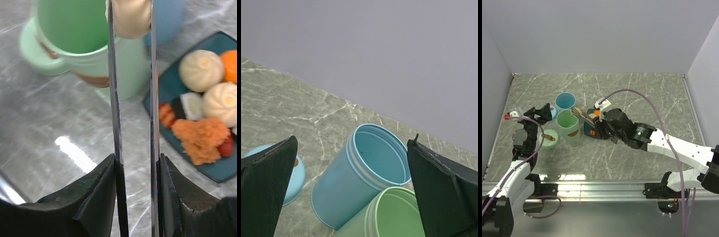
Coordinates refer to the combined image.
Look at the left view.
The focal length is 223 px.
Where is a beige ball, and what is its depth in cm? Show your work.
Position in the image: (130, 14)
Opposite edges: (114, 18), (150, 18)
Span in pixels = 150 - 114 = 36 px
True span ≈ 2.1 cm
Distance from the camera = focal length · true span / span in pixels = 223 · 2.1 / 36 = 13.0 cm
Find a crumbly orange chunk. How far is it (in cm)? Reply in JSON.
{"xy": [202, 139], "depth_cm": 27.1}
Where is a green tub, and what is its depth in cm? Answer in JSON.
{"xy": [83, 32], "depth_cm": 31.2}
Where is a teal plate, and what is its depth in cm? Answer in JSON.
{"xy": [227, 170], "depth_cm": 31.4}
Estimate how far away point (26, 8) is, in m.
0.40
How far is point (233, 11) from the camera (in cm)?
36.6
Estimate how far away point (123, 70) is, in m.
0.27
